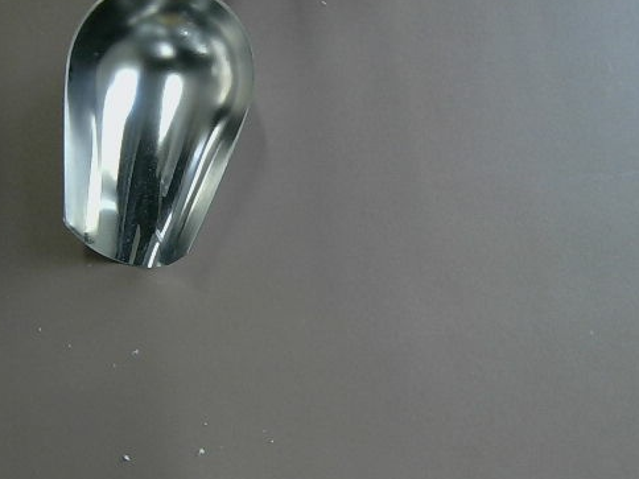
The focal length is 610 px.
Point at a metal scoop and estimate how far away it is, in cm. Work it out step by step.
Location: (161, 69)
Endpoints: (66, 90), (250, 94)
Span in pixels = sqrt((250 - 66)**2 + (94 - 90)**2) = 184 px
Real span ~ 9.7 cm
Distance from the camera = focal length * real span / span in pixels = 610 * 9.7 / 184 = 32.2 cm
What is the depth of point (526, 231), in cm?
34.4
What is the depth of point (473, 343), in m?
0.335
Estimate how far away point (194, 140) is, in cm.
33.1
